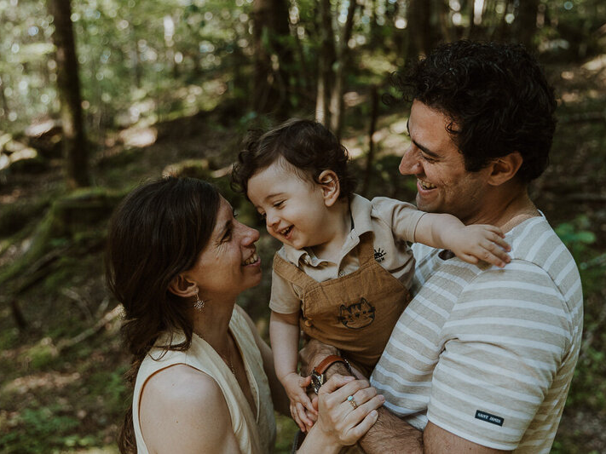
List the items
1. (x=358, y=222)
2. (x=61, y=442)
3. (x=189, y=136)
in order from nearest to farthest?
(x=358, y=222) → (x=61, y=442) → (x=189, y=136)

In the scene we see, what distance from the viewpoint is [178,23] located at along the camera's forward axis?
17684 mm

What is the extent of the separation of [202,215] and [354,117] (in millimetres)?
8923

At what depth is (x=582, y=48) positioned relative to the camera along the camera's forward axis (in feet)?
36.4

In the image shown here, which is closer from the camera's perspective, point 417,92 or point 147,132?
point 417,92

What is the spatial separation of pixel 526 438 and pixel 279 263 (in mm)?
1170

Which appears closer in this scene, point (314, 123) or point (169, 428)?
point (169, 428)

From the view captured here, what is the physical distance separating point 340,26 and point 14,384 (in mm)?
5765

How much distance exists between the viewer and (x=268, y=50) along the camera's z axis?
486cm

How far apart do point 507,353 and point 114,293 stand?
1496 millimetres

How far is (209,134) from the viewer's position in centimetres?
1330

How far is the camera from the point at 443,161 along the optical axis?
179cm

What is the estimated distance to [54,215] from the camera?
8354 millimetres

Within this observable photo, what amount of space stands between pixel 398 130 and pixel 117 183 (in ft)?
24.1

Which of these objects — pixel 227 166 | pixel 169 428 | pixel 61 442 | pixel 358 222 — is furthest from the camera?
pixel 227 166

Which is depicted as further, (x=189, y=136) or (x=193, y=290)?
(x=189, y=136)

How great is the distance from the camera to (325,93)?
14.6 feet

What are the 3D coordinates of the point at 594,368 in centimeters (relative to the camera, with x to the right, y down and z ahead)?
(276, 134, 435)

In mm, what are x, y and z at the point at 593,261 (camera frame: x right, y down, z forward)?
(3362, 394, 5313)

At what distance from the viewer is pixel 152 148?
1371 centimetres

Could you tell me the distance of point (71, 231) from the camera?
27.4ft

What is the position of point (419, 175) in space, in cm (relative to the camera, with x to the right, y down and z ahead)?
(48, -21, 192)

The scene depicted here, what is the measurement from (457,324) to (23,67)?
68.8ft
